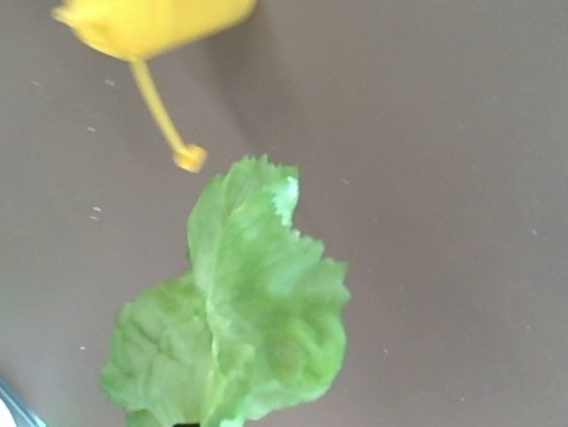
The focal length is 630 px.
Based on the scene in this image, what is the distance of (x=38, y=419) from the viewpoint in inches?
25.25

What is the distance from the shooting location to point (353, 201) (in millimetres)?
447

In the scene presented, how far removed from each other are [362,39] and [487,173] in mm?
118

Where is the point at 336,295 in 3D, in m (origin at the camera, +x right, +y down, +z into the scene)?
(0.012, 0.019, 0.149)

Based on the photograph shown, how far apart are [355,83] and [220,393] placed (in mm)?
296

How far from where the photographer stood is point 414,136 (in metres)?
0.418

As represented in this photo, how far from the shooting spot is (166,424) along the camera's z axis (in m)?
0.165

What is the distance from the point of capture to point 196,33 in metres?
0.339

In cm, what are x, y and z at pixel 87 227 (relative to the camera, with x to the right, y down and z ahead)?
(-16.6, 1.2, 52.1)

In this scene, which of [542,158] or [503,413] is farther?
[503,413]

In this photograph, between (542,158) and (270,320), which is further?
(542,158)

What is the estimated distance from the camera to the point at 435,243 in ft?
1.457

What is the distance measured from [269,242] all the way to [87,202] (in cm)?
39.3

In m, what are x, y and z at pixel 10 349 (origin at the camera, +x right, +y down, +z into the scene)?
(-0.273, 0.136, 0.609)

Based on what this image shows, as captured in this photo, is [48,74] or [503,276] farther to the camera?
[48,74]

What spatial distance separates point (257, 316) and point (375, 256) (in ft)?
1.044

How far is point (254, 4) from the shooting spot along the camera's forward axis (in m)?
0.411

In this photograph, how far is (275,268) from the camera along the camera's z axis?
150mm

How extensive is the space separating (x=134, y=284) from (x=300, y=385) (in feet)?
1.337

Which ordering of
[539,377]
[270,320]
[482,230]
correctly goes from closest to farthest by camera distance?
[270,320]
[482,230]
[539,377]

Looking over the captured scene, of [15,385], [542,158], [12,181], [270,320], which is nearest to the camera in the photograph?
[270,320]

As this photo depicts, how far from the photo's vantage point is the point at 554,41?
0.375 meters

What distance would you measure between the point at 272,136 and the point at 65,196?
19.0 cm
